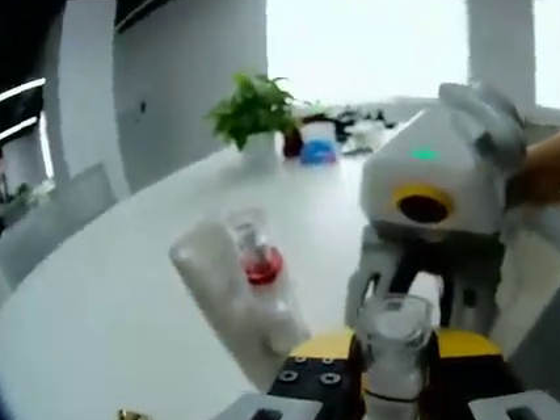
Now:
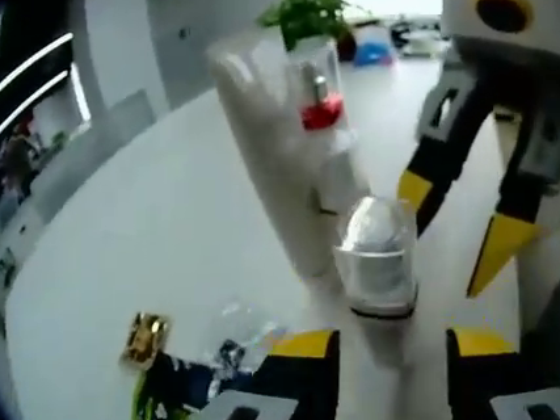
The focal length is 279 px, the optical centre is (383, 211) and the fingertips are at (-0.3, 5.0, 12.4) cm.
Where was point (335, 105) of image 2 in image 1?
[277, 261]
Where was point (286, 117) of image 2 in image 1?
[236, 282]
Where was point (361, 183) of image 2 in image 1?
[302, 327]
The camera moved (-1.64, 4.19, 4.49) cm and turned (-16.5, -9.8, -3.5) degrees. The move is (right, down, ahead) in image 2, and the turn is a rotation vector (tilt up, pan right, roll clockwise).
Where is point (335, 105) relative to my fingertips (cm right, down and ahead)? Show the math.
Match in image 1: (277, 261)
Lens distortion: too large to triangulate
Depth by eye ≈ 17.0 cm
Right of the camera ≈ -3.2 cm
Down from the camera ≈ -6.9 cm
From the fingertips = (right, down, depth) - fingertips = (-3.2, -6.9, 17.0) - (-0.3, 5.0, 12.4) = (-2.9, -11.9, 4.6) cm
Between the fingers? no
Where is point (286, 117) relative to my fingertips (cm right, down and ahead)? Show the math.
Match in image 1: (236, 282)
Lens distortion: too large to triangulate
Depth by eye ≈ 13.1 cm
Right of the camera ≈ -5.0 cm
Down from the camera ≈ -4.8 cm
From the fingertips = (right, down, depth) - fingertips = (-5.0, -4.8, 13.1) - (-0.3, 5.0, 12.4) = (-4.7, -9.8, 0.7) cm
Between the fingers? no
